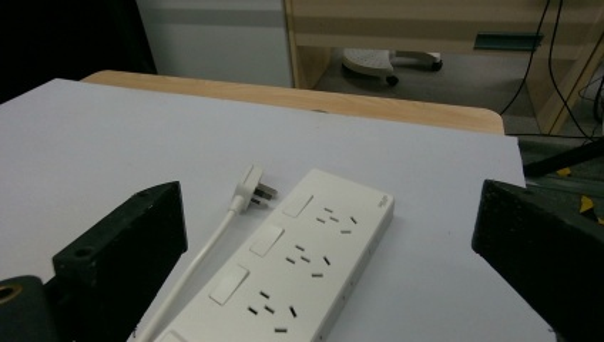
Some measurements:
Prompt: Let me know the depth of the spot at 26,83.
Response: About 1.01 m

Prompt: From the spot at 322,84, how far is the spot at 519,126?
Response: About 1.05 m

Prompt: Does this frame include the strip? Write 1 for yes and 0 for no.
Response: 1

